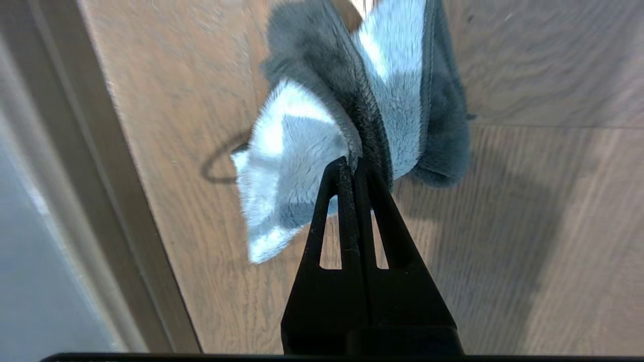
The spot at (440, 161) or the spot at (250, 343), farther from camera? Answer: spot at (250, 343)
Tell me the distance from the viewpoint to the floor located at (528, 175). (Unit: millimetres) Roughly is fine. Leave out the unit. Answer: 209
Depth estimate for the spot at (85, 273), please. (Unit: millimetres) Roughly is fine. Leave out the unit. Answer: 245
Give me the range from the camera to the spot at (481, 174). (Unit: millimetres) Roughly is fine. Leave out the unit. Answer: 216
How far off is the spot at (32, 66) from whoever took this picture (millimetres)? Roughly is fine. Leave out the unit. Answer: 193
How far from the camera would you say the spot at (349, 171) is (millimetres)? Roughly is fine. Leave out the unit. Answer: 140
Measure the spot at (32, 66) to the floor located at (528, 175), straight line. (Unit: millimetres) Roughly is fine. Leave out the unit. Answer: 310
